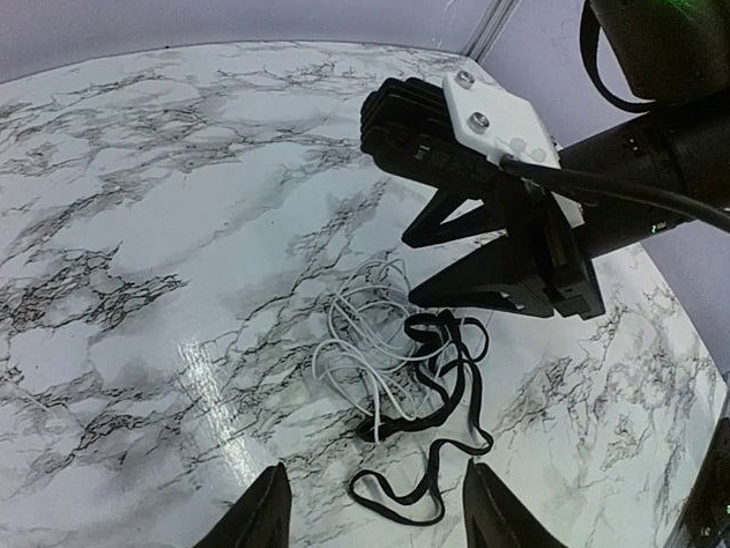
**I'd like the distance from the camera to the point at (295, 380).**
22.0 cm.

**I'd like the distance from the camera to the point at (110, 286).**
21.0 cm.

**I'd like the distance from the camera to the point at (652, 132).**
13.2 cm.

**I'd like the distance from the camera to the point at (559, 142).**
58.8 cm.

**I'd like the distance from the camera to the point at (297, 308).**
24.6 cm.

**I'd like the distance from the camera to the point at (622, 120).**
48.2 cm.

